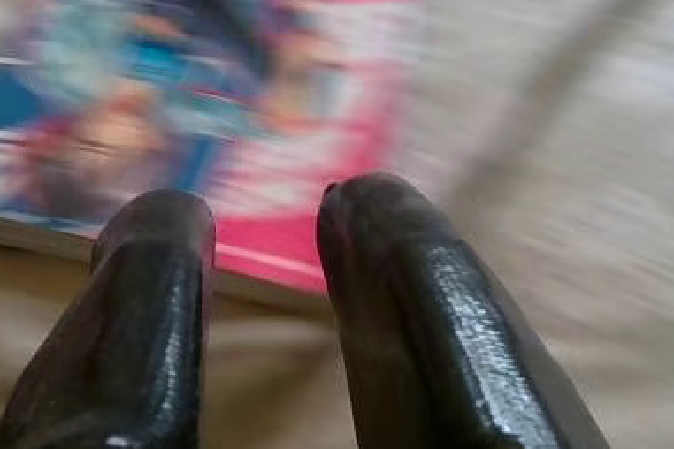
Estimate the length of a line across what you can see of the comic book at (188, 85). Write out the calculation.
Physical size ~ 14.7 cm
Opposite edges: (1, 43), (396, 133)
Size in pixels = sqrt((396 - 1)**2 + (133 - 43)**2) = 405 px
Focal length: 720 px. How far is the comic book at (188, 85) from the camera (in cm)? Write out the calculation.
Distance from the camera = focal length * physical size / size in pixels = 720 * 14.7 / 405 = 26.1 cm
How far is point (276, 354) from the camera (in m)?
0.20
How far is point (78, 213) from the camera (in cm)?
21.7
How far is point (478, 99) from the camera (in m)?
0.27
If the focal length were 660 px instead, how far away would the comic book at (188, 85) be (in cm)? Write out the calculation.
Distance from the camera = focal length * physical size / size in pixels = 660 * 14.7 / 405 = 24.0 cm
